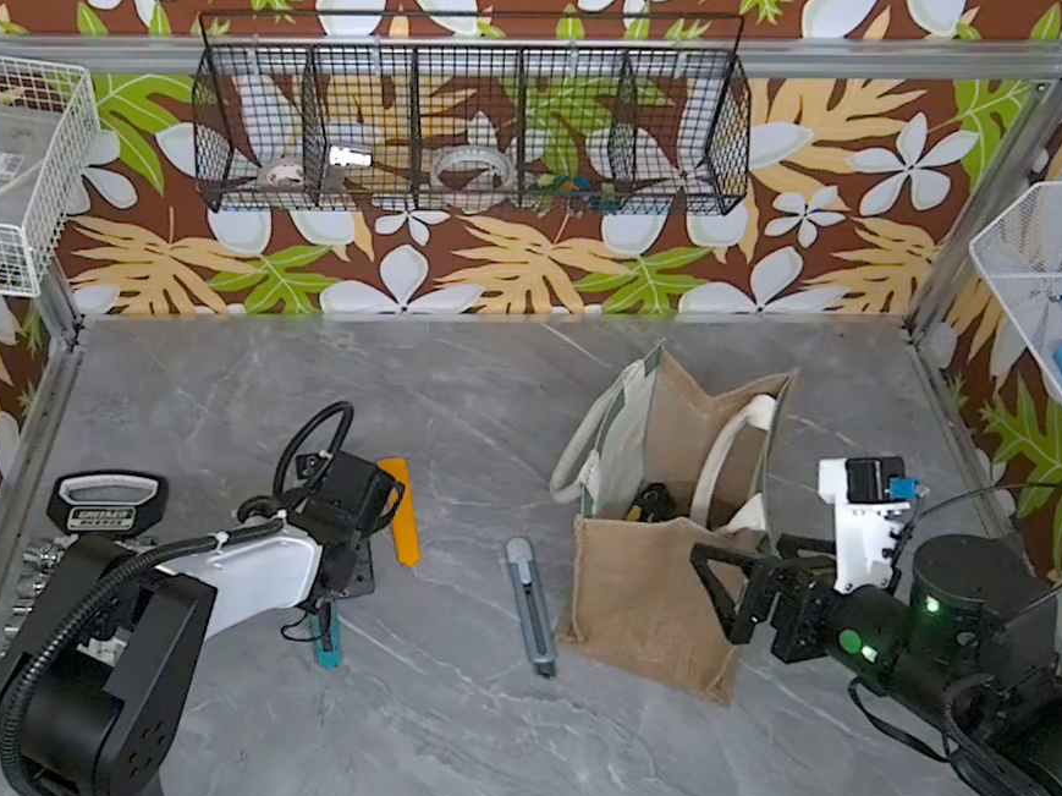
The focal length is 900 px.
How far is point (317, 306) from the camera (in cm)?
125.6
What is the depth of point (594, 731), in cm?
88.2
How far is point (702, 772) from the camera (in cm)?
85.8
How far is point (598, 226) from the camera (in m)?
1.151
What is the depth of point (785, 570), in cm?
59.9
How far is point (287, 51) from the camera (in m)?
0.922
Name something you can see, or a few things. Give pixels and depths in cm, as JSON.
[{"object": "black wire basket", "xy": [538, 114], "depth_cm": 98.2}]
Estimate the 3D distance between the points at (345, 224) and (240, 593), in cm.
66.3
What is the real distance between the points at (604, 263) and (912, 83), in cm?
40.2
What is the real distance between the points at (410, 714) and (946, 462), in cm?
71.6
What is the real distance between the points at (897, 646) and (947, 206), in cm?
77.1
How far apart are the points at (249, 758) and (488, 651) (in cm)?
25.8
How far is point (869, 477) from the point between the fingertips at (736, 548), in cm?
13.8
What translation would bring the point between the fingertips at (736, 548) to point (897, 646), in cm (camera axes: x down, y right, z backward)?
4.3, 6.2, 12.7
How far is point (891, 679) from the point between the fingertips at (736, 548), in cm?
15.9
